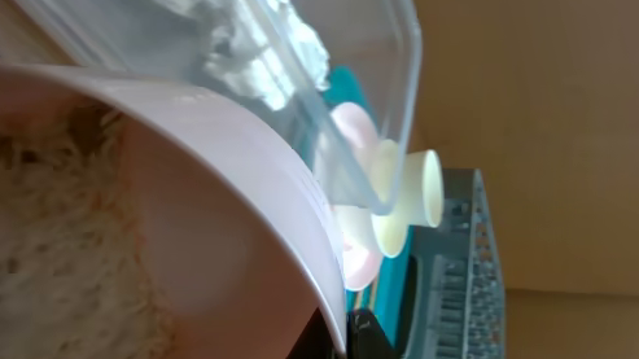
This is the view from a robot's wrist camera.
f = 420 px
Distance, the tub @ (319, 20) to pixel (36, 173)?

0.291 m

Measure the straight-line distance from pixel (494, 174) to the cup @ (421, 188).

0.485 m

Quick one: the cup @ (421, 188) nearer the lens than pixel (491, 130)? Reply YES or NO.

YES

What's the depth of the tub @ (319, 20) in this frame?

0.366 m

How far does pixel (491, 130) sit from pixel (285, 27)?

0.518 m

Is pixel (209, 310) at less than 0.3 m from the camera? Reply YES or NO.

YES

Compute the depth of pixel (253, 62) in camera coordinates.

0.251 m

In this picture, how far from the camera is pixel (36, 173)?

0.122 m

